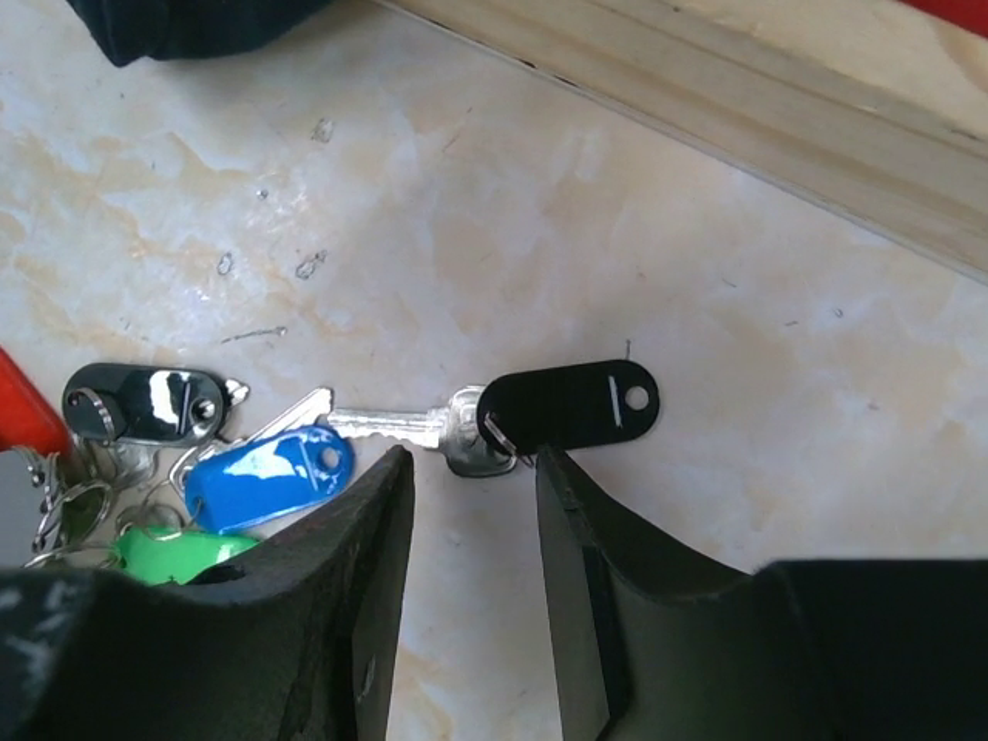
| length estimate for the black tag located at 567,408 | 1.9 inches |
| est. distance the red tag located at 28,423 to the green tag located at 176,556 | 2.3 inches |
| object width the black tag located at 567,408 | 0.8 inches |
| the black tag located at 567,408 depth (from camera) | 6.3 inches |
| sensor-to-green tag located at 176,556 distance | 6.6 inches |
